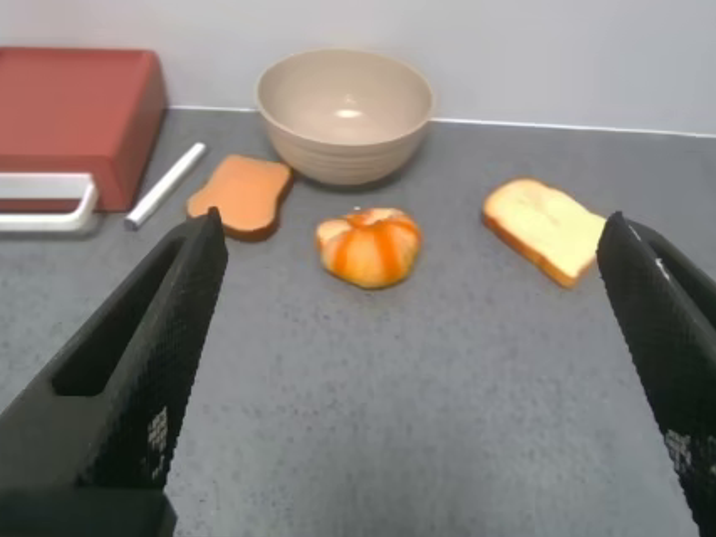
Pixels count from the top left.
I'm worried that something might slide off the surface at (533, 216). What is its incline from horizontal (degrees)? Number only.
1

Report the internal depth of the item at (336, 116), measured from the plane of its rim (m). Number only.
0.082

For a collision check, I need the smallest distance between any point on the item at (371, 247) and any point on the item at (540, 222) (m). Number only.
0.092

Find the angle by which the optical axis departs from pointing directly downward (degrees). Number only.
41

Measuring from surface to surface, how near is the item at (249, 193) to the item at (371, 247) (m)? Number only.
0.043

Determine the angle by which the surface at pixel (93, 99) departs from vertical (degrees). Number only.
89

